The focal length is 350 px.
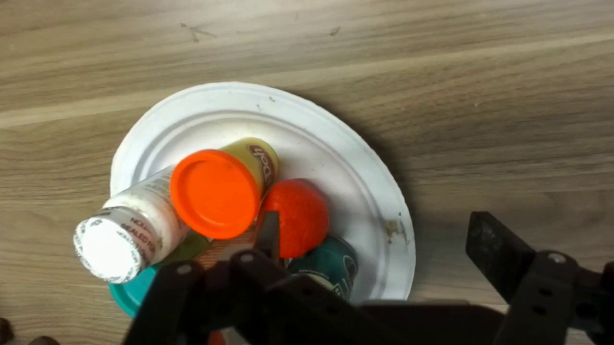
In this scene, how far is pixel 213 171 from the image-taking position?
186 millimetres

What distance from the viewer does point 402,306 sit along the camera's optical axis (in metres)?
0.095

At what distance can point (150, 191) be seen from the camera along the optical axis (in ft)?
0.664

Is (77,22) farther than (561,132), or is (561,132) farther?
(77,22)

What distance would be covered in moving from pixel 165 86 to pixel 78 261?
198 mm

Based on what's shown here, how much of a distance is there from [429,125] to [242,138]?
0.381ft

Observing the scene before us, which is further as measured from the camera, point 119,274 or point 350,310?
point 119,274

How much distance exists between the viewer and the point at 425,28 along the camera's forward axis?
0.185 m

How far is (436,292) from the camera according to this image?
23.5cm

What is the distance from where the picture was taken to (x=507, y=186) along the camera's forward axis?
20.0cm

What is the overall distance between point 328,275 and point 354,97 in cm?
10.4

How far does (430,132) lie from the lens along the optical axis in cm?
20.2

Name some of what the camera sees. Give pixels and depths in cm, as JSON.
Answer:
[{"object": "white plate", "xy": [374, 177], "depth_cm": 19.8}, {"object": "red-orange ball", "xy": [302, 215], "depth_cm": 19.8}, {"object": "wooden table", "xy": [504, 143], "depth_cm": 19.3}]

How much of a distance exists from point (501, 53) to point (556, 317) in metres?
0.142

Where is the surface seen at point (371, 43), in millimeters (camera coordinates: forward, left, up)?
(194, -35, 73)

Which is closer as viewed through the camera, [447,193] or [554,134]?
[554,134]

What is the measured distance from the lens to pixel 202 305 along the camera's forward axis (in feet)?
0.353

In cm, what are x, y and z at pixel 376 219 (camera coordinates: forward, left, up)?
(21.6, -4.2, -2.8)
